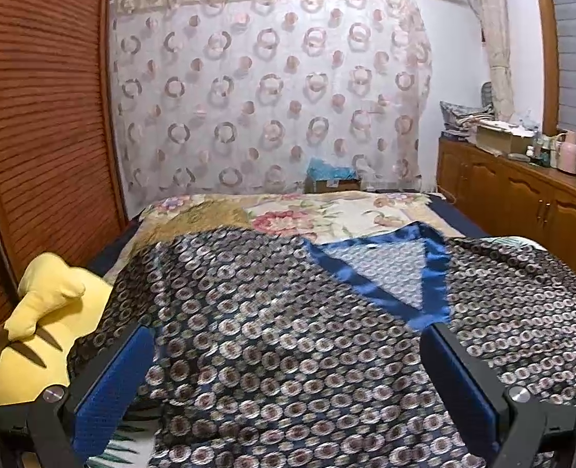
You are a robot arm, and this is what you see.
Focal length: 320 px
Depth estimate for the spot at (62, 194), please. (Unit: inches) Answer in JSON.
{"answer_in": 31.4}
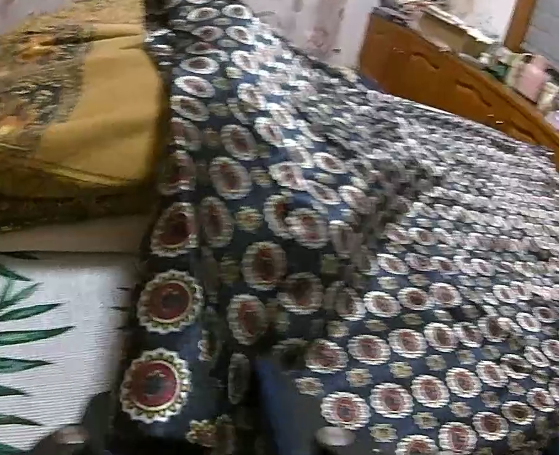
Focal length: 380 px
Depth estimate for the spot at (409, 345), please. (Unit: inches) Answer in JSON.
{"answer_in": 6.2}
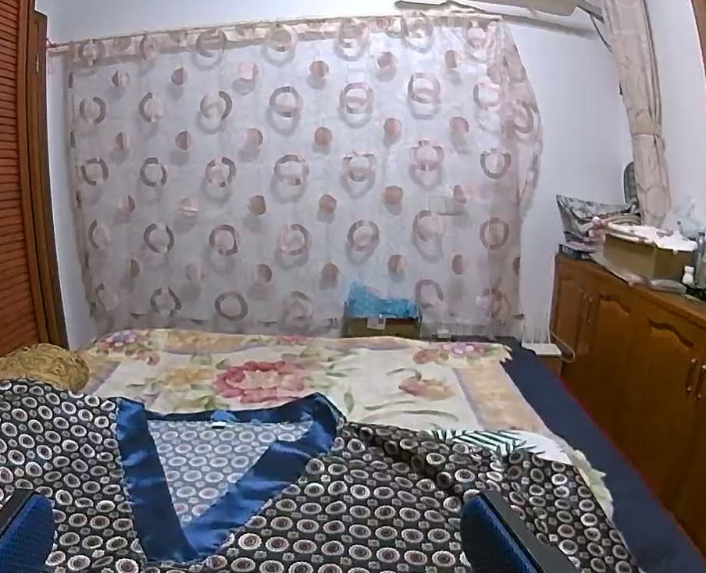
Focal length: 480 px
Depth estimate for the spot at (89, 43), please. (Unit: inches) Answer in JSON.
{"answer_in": 77.5}
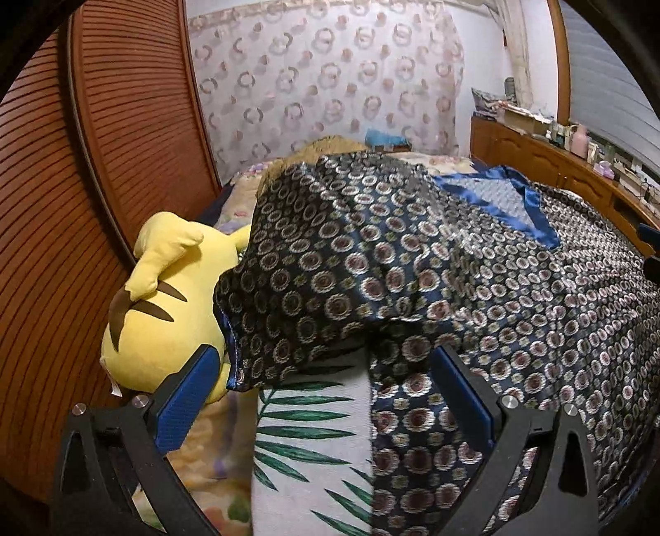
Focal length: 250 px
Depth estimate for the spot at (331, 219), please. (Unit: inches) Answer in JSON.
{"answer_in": 7.3}
